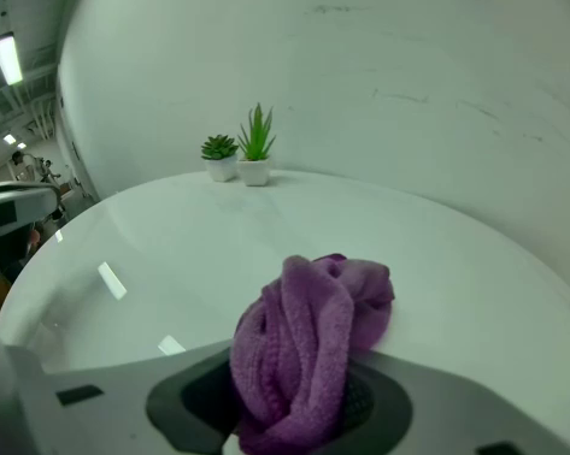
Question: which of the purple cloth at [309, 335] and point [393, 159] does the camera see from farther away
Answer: Point [393, 159].

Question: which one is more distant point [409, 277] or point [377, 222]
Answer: Point [377, 222].

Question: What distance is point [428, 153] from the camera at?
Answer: About 0.259 m.

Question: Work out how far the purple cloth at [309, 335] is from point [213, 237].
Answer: About 0.172 m.

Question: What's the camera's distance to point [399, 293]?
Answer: About 0.139 m.

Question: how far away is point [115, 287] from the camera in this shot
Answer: About 0.147 m.

